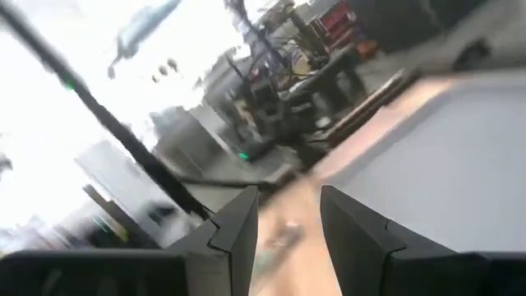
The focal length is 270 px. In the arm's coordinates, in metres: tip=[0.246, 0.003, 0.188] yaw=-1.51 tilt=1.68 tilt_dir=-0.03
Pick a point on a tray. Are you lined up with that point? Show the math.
Tray: at (444, 156)
Where the gripper would land if lowered straight down: below the image
Error right in the image ≈ 0.158 m
Error up in the image ≈ 0.271 m
Image right, in the arm's axes = (cos(yaw), sin(yaw)) = (cos(-1.51), sin(-1.51)) = (0.061, -0.998)
Image up, in the arm's axes = (-sin(yaw), cos(yaw)) = (0.998, 0.061)
Move = error right · image right + error up · image up = 0.158 · (0.061, -0.998) + 0.271 · (0.998, 0.061) = (0.280, -0.141) m
New position = tip + move = (0.246, 0.003) + (0.280, -0.141) = (0.526, -0.138) m
Distance to move = √(0.280² + (-0.141)²) = 0.313 m
Lined up (within 0.02 m)? 0.313 ≥ 0.02, so no
